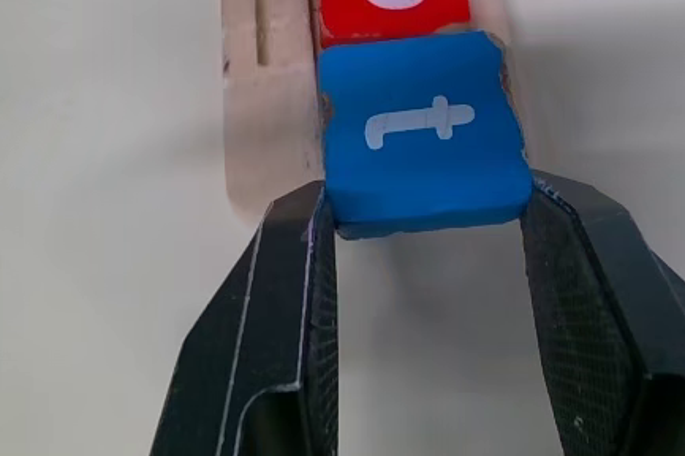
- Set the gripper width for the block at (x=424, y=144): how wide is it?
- 3.0 cm
